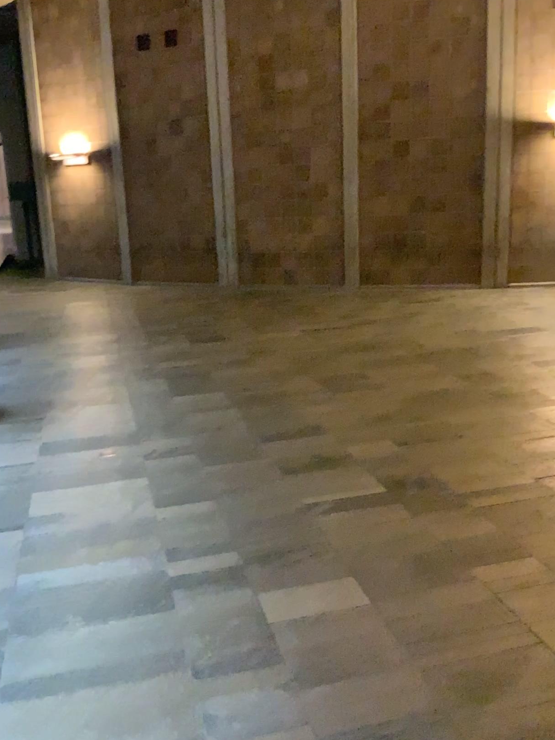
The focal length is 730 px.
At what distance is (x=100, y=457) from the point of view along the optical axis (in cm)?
419

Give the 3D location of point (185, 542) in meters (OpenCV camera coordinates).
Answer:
(-0.40, 0.75, 3.20)

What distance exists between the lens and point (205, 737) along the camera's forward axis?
6.91 feet

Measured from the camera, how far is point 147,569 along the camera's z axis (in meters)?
2.99

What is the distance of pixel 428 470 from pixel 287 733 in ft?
6.46

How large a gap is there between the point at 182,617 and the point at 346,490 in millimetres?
1238

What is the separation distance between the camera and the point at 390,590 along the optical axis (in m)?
2.78

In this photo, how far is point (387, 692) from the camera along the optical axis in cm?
225

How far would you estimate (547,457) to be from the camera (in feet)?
12.9

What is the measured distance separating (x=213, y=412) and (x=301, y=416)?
0.60m

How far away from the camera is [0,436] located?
457cm

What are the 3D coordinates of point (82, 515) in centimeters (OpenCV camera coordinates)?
(-93, 69, 350)

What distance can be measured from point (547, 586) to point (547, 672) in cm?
50

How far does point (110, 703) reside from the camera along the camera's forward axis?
2252 millimetres

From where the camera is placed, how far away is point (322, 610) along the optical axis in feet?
8.75

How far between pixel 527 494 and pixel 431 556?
79 cm

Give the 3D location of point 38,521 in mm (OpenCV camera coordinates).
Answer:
(-1124, 715, 3453)
